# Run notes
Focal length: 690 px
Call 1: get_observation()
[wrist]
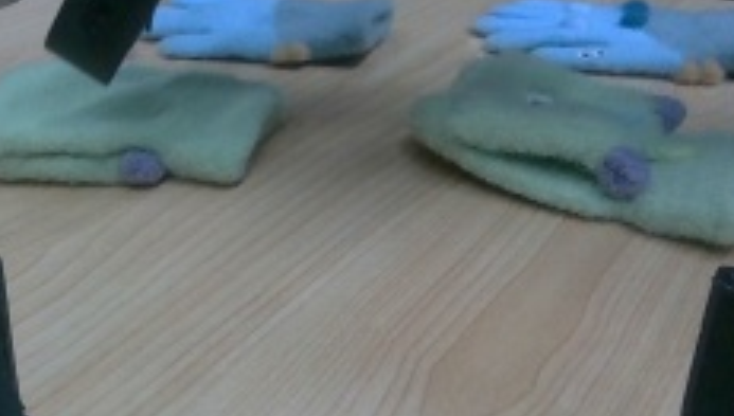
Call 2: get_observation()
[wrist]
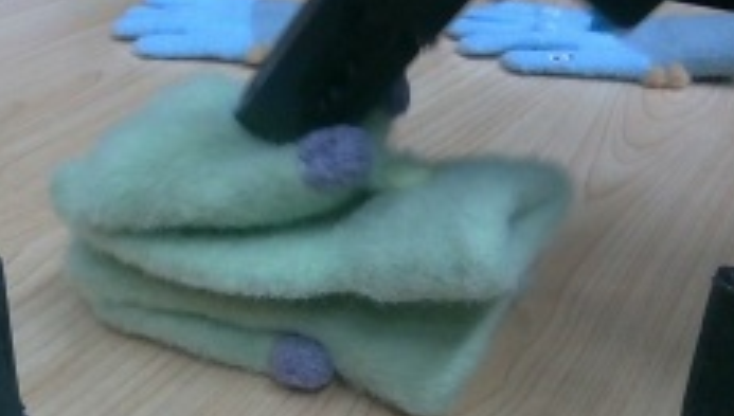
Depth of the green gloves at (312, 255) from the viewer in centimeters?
roughly 15.0cm
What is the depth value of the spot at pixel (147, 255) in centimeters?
roughly 15.8cm
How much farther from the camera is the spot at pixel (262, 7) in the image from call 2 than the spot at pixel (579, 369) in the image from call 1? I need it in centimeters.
18.3cm
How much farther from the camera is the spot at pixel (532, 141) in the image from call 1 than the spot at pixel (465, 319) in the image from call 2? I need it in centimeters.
7.4cm
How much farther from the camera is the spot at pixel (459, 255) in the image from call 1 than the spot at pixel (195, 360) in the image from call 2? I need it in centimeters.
4.3cm
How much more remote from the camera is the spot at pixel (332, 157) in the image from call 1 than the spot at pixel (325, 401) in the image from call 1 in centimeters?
roughly 9.9cm
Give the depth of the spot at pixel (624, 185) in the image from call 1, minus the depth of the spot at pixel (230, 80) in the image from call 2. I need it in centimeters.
4.1cm
